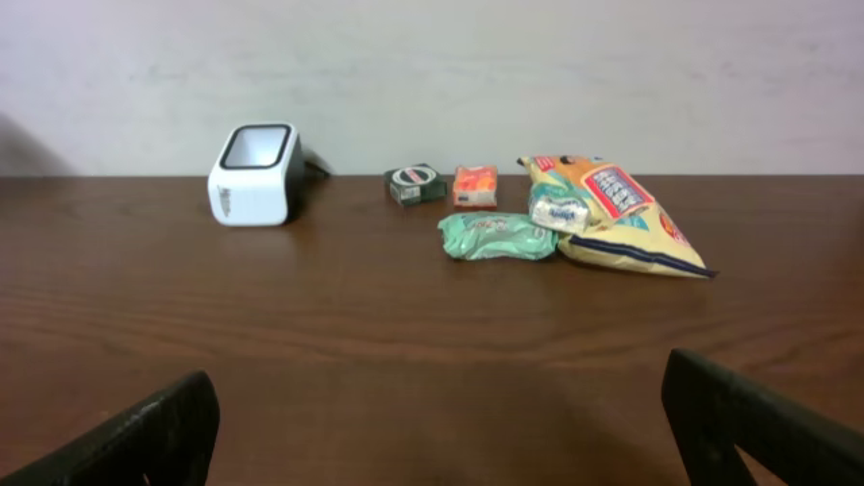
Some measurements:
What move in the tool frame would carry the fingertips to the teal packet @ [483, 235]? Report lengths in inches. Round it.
Move 2 in right, 4 in down and 12 in forward.
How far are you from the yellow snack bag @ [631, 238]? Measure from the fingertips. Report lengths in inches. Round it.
Around 13 in, I'd say.
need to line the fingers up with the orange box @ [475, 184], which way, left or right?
Right, judging by the image.
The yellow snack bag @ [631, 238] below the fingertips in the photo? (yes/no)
No.
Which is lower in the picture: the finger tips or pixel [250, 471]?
In the picture, pixel [250, 471] appears lower than the finger tips.
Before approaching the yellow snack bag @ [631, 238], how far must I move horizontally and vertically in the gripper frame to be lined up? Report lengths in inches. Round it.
Move 7 in right and 3 in down.
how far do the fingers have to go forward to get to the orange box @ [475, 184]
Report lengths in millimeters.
Estimated 412 mm.
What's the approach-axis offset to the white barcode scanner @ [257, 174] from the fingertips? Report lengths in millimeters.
Still 387 mm.
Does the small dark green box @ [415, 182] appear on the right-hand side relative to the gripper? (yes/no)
no
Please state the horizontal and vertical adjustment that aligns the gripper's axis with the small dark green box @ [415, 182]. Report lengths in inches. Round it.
It's 1 in left and 3 in down.
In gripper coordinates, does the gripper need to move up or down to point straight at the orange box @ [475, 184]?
In the tool frame, the vertical direction toward the orange box @ [475, 184] is down.
